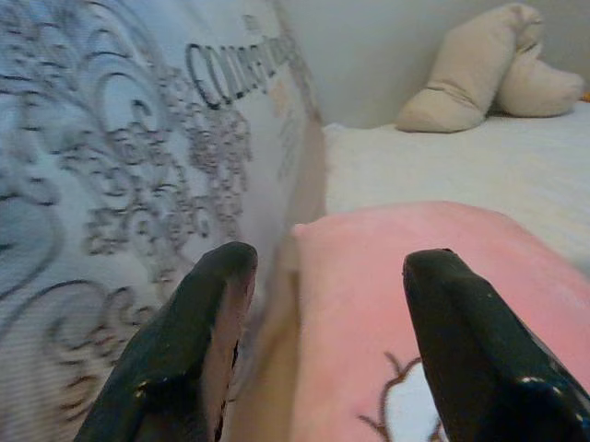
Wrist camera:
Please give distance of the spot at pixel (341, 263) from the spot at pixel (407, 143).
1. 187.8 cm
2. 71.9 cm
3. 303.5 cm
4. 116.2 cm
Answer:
2
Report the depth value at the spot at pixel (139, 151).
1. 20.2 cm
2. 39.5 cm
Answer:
1
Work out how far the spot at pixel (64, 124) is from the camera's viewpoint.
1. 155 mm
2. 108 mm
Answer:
1
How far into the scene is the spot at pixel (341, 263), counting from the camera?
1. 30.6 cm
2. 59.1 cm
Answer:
1
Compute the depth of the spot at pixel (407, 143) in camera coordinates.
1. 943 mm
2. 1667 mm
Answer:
1
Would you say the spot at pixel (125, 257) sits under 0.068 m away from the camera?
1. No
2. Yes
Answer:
1
